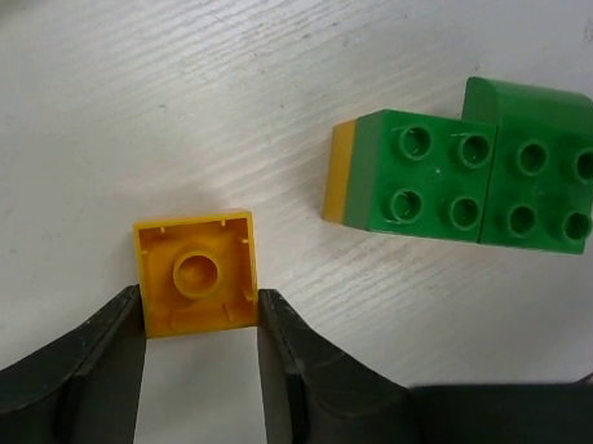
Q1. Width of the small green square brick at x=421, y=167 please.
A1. About 3.5 centimetres.

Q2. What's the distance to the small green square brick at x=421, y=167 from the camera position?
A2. About 12.9 centimetres.

